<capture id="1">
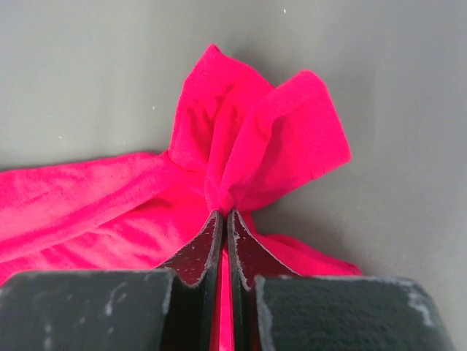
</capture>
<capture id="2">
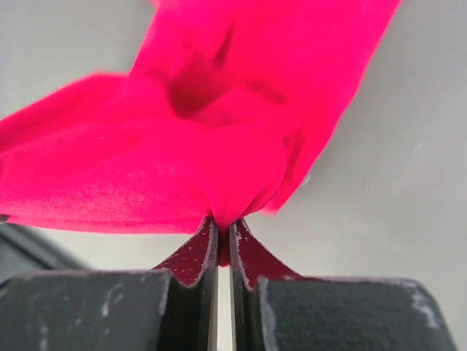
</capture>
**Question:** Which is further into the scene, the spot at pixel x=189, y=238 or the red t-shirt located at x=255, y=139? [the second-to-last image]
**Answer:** the spot at pixel x=189, y=238

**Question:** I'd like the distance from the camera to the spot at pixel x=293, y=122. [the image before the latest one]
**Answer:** around 15.1 centimetres

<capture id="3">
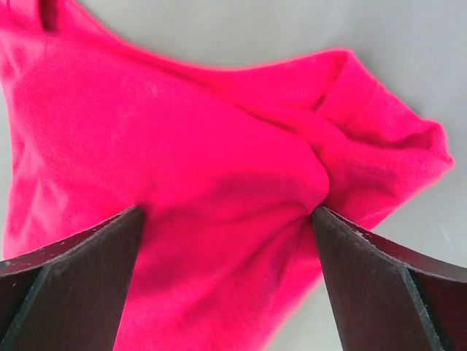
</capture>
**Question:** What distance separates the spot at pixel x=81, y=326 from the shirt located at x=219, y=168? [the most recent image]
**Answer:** around 8.1 centimetres

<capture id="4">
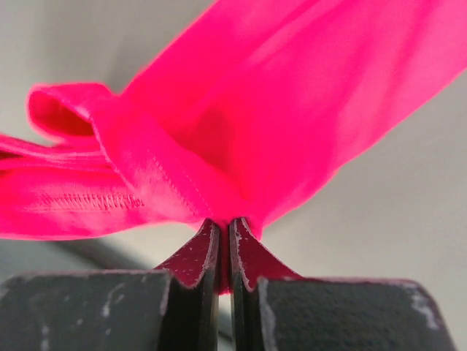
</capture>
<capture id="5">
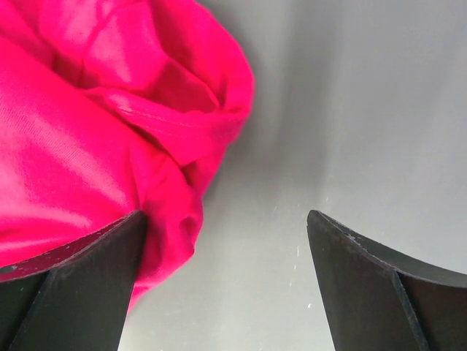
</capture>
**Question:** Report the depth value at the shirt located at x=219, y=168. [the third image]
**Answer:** around 13.7 centimetres

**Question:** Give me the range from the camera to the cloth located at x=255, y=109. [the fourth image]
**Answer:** around 22.2 centimetres

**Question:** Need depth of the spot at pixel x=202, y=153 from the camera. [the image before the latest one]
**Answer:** around 23.3 centimetres

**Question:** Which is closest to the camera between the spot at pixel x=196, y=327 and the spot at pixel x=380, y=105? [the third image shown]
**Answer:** the spot at pixel x=380, y=105

